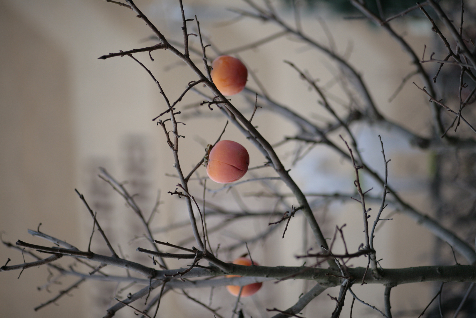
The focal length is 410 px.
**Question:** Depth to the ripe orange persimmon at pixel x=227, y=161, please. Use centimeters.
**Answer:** About 64.0 cm.

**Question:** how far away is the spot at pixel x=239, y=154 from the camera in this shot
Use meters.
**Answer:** About 0.645 m.

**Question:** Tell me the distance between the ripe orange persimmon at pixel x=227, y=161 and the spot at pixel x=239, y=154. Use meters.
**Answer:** About 0.023 m.

